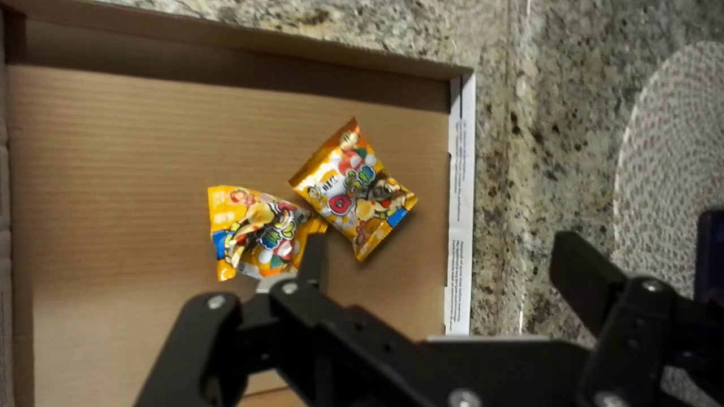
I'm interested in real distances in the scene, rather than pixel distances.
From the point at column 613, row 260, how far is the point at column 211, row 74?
Around 16.8 inches.
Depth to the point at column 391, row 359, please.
Roughly 3.2 inches from the viewpoint.
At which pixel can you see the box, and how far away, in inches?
column 113, row 141, 12.7 inches
